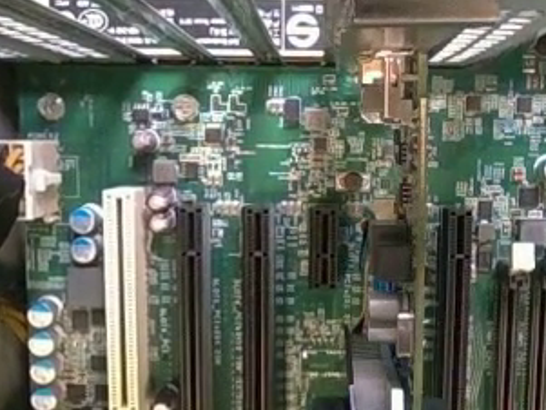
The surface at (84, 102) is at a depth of 0.23 metres.
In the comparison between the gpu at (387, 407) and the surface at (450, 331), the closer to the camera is the gpu at (387, 407).
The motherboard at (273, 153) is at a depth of 0.22 metres.
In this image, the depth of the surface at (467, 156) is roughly 0.22 metres.
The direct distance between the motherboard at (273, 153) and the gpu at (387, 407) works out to 0.11 metres.
